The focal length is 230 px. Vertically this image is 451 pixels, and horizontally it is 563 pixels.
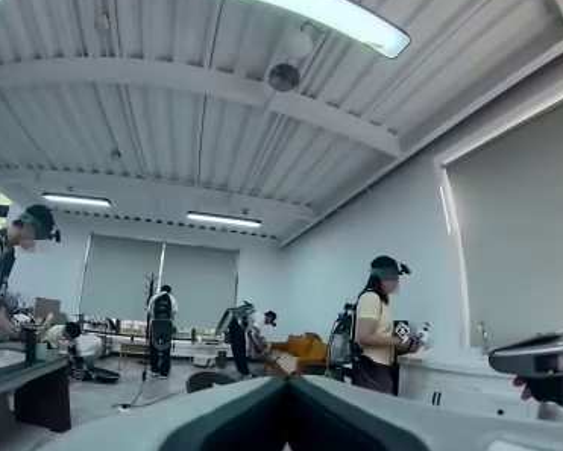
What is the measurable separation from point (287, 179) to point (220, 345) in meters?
3.492

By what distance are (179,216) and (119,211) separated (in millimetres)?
1225

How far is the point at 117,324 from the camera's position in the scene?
12.444 feet

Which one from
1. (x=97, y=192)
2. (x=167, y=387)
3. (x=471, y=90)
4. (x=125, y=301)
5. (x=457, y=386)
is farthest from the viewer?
(x=125, y=301)

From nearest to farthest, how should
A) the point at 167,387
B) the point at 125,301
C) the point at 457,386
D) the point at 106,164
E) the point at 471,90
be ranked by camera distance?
the point at 457,386
the point at 471,90
the point at 167,387
the point at 106,164
the point at 125,301

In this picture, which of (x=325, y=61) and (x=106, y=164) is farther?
(x=106, y=164)

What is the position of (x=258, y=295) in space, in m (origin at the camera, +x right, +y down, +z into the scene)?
(-0.497, 1.488, 4.734)

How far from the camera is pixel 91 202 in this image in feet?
9.614

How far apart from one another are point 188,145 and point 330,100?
1605 millimetres

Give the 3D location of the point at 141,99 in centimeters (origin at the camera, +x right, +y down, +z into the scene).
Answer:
(-129.0, -122.2, 189.5)

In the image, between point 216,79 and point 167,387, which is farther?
point 167,387

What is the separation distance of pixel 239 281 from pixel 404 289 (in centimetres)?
339.1

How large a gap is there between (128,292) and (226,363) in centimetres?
248.6

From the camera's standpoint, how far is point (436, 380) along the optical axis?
1.085m

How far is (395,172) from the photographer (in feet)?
8.404

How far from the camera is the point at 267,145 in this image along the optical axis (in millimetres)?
2556

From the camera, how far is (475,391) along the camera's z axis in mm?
834

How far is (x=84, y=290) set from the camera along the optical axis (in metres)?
3.715

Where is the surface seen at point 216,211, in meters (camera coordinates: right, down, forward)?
(-1.172, -0.262, 4.095)

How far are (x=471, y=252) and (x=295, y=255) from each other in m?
3.599

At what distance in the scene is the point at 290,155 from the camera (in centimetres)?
271.8

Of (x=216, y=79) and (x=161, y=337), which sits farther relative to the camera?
(x=161, y=337)

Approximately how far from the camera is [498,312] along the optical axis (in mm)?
1288
